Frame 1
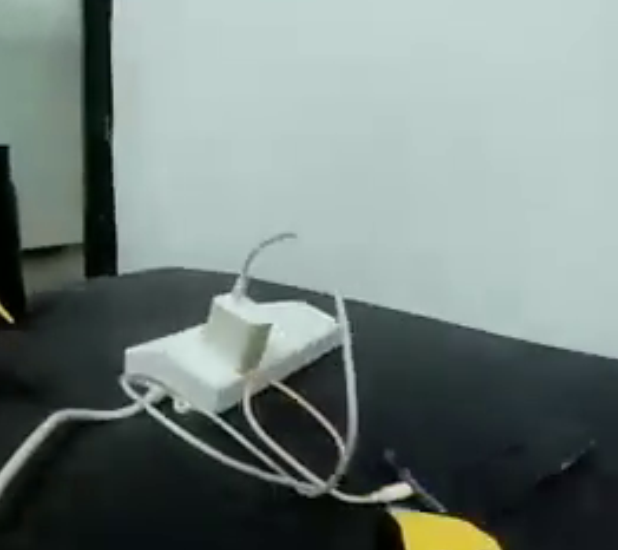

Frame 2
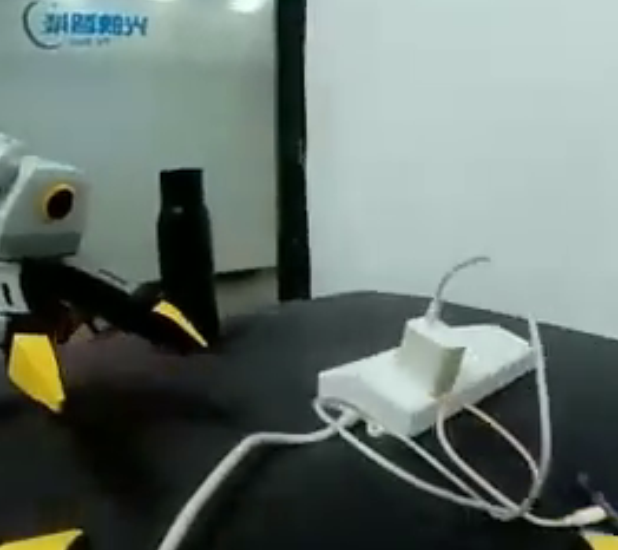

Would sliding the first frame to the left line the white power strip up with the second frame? no
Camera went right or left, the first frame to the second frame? left
